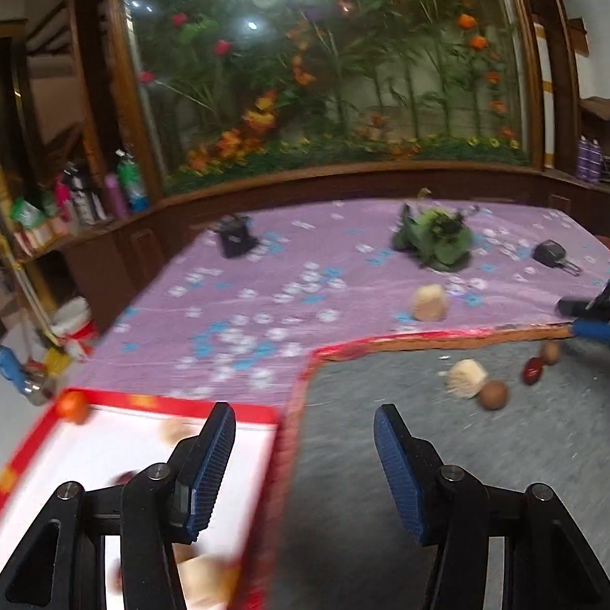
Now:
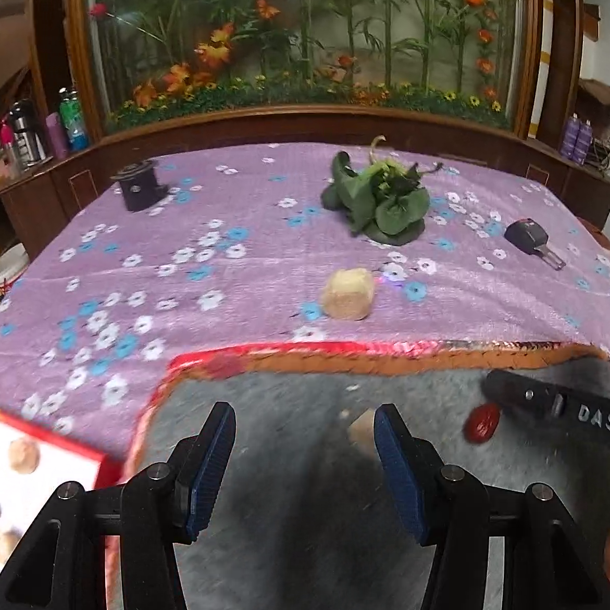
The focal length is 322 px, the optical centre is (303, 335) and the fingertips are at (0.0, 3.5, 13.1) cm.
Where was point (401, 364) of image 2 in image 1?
[473, 342]
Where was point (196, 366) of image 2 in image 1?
[333, 354]
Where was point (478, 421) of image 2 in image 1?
[529, 372]
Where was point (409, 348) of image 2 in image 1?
[476, 332]
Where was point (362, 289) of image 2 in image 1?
[439, 297]
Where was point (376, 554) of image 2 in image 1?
[480, 456]
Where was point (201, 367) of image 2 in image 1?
[337, 354]
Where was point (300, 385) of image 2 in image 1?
[410, 358]
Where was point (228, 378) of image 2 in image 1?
[358, 358]
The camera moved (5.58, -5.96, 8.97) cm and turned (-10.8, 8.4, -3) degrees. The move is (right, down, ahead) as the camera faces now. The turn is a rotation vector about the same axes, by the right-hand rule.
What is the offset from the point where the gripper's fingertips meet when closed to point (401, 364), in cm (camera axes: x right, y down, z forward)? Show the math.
Same point in image 1: (473, 342)
Lens distortion: large, but it mostly cancels out here
Corrected for the turn = (473, 342) rotated by (10.8, -8.4, 3) degrees = (419, 290)
Disparity in y = 290 - 364 = -74 px
Pixels from centre = 290 - 335 = -45 px
Depth = (focal length * move down - pixels from centre * move ahead) / disparity = (322 * (-5.96) - (-45) * 8.97) / (-74) = (-1919.12 - (-403.65)) / (-74) = -1515.47 / (-74) = 20.5 cm
Right of the camera ~ 6.5 cm
Down from the camera ~ 1.9 cm
From the fingertips = (right, down, depth) - fingertips = (6.5, 1.9, 20.5) - (0.0, 3.5, 13.1) = (6.5, -1.6, 7.4) cm
If I closed now, would that point be between the fingertips? no
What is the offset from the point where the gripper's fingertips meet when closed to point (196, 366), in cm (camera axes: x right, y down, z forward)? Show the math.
Same point in image 1: (333, 354)
Lens distortion: small
Corrected for the turn = (333, 354) rotated by (10.8, -8.4, 3) degrees = (286, 293)
Disparity in x = 286 - 196 = 90 px
Pixels from centre = 286 - 303 = -17 px
Depth = (focal length * move right - pixels from centre * move ahead) / disparity = (322 * 5.58 - (-17) * 8.97) / 90 = (1796.76 - (-152.49)) / 90 = 1949.25 / 90 = 21.7 cm
Right of the camera ~ -7.5 cm
Down from the camera ~ 2.2 cm
From the fingertips = (right, down, depth) - fingertips = (-7.5, 2.2, 21.7) - (0.0, 3.5, 13.1) = (-7.5, -1.3, 8.6) cm
If I closed now, would that point be between the fingertips? no
